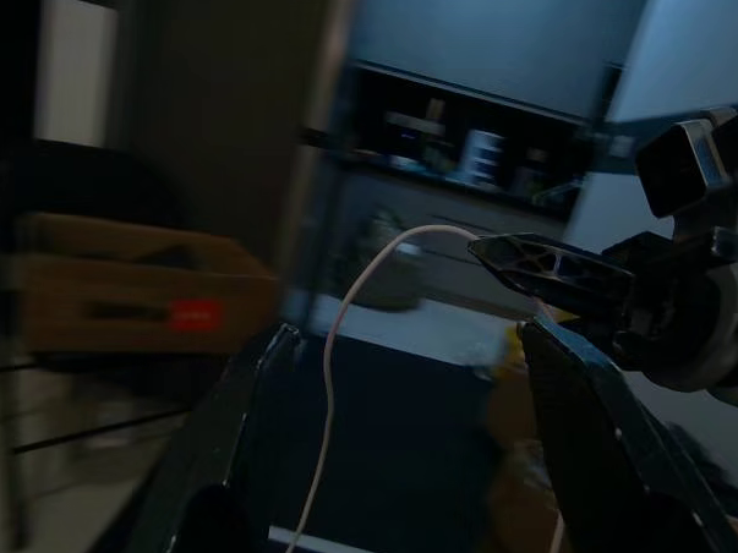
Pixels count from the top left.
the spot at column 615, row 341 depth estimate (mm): 220
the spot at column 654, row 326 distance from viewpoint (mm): 214
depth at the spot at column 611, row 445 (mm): 73
